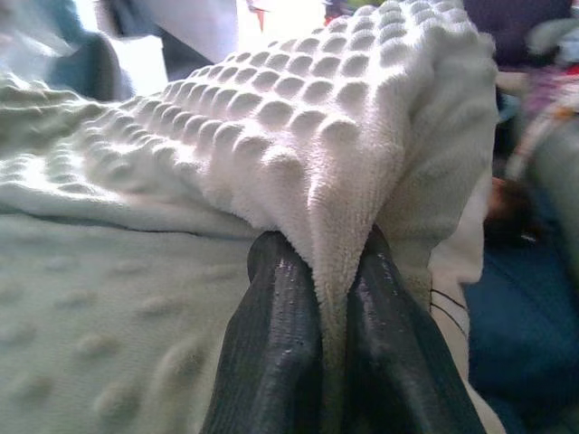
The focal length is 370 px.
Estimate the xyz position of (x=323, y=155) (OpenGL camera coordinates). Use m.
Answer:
(0.007, 0.013, -0.083)

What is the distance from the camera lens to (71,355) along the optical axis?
0.08 m

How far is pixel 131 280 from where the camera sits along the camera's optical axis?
10.1 cm

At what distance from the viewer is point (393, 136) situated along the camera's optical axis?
8.7 cm

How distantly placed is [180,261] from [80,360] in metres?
0.04

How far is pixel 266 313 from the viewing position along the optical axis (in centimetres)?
6.0

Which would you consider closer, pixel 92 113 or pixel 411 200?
pixel 411 200

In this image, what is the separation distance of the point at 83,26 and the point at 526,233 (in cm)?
101.8

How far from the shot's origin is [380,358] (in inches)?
2.24

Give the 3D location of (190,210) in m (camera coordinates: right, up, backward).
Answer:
(-0.031, 0.001, -0.115)

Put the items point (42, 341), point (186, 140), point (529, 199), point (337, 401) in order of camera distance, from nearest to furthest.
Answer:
point (337, 401) < point (42, 341) < point (186, 140) < point (529, 199)

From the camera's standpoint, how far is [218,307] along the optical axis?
0.09 meters

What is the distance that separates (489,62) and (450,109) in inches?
1.34

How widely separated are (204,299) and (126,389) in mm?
27

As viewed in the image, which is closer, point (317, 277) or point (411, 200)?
point (317, 277)

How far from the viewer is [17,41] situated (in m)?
0.68

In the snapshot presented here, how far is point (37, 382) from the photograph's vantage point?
0.260ft

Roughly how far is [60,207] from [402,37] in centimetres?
13.5

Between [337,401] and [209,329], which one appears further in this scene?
[209,329]

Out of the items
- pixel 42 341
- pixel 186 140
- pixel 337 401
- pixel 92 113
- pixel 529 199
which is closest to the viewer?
pixel 337 401

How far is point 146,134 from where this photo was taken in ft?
0.51

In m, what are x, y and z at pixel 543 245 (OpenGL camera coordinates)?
(0.577, -0.069, -0.838)
